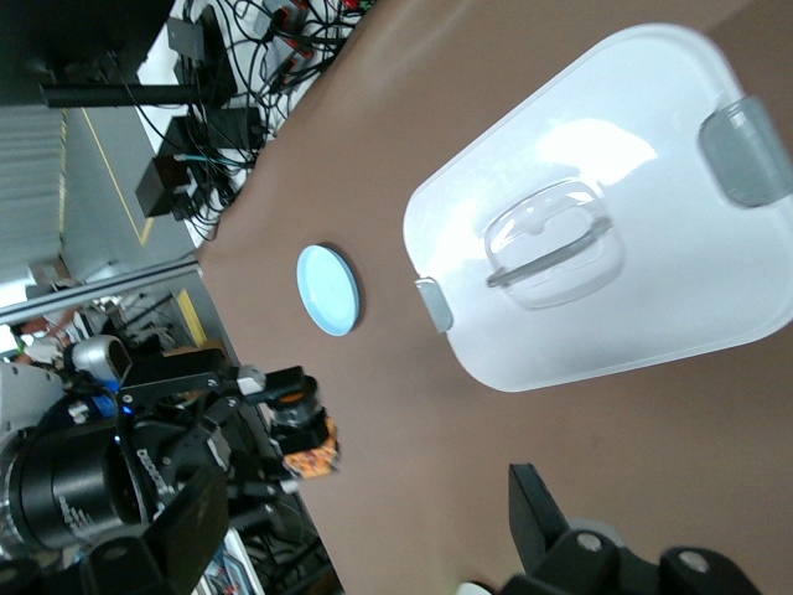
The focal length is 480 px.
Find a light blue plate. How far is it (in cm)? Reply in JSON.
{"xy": [326, 282], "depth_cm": 94.6}
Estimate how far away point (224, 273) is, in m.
1.31
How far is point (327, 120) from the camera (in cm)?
80.4
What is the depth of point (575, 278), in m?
0.41
